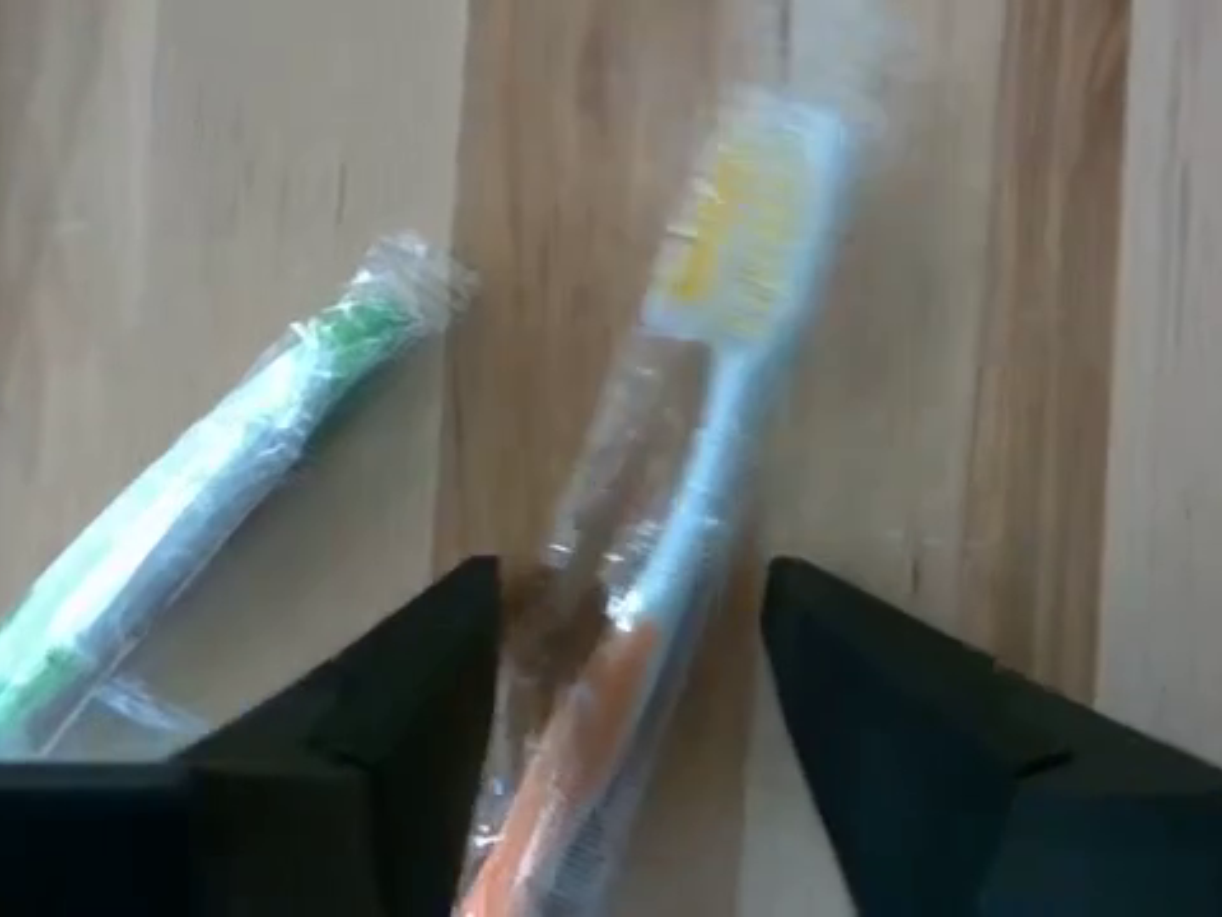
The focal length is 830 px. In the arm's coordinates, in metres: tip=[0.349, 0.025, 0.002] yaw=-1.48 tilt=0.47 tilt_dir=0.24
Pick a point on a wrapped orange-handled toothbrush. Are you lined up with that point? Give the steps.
Wrapped orange-handled toothbrush: pixel (681, 490)
Spot straight below the gripper: (637, 610)
Gap right in the picture ≈ 0.005 m
Gap up in the picture ≈ 0.015 m
Picture right, in the arm's axes = (cos(yaw), sin(yaw)) = (cos(-1.48), sin(-1.48)) = (0.091, -0.996)
Picture up, in the arm's axes = (-sin(yaw), cos(yaw)) = (0.996, 0.091)
Move = gap right × picture right + gap up × picture up = 0.005 × (0.091, -0.996) + 0.015 × (0.996, 0.091) = (0.015, -0.004) m
Goal = tip + move = (0.349, 0.025) + (0.015, -0.004) = (0.364, 0.021) m
Distance to move = √(0.015² + (-0.004)²) = 0.016 m
Lined up (within 0.02 m)? 0.016 < 0.02, so yes
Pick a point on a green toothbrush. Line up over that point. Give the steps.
Green toothbrush: pixel (176, 520)
Spot straight below the gripper: (637, 610)
Gap right in the picture ≈ -0.055 m
Gap up in the picture ≈ 0.011 m
Picture right, in the arm's axes = (cos(yaw), sin(yaw)) = (cos(-1.48), sin(-1.48)) = (0.091, -0.996)
Picture up, in the arm's axes = (-sin(yaw), cos(yaw)) = (0.996, 0.091)
Move = gap right × picture right + gap up × picture up = -0.055 × (0.091, -0.996) + 0.011 × (0.996, 0.091) = (0.006, 0.056) m
Goal = tip + move = (0.349, 0.025) + (0.006, 0.056) = (0.355, 0.081) m
Distance to move = √(0.006² + 0.056²) = 0.056 m
Lined up to begin with (within 0.02 m)? 0.056 ≥ 0.02, so no
